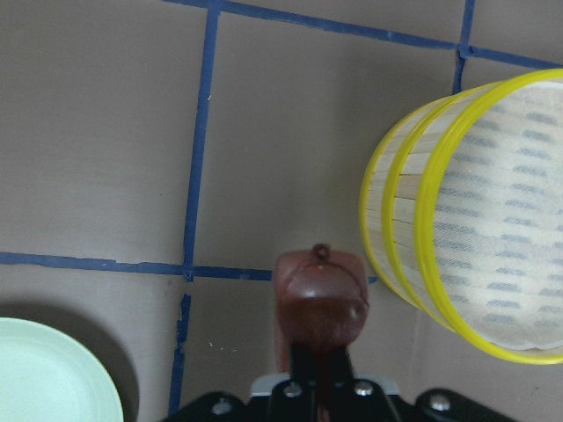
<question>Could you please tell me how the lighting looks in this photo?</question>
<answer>The lighting is rather dim, with soft shadows on the surface.</answer>
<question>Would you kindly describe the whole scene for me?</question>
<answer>A gripper at the bottom of the view is at a reddish-brown object, above a grey surface marked with lines of blue tape. To the right is a round, layered white container with yellow rims and rows of slots. Part of a pale, round dish shows at the lower left.</answer>
<question>Checking: how far is pixel (24,187) from my camera right now?</question>
<answer>Around 0.350 m.</answer>
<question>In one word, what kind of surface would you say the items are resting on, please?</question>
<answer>Table</answer>
<question>What's the camera depth reading for the point at (396,220)?</question>
<answer>Around 0.325 m.</answer>
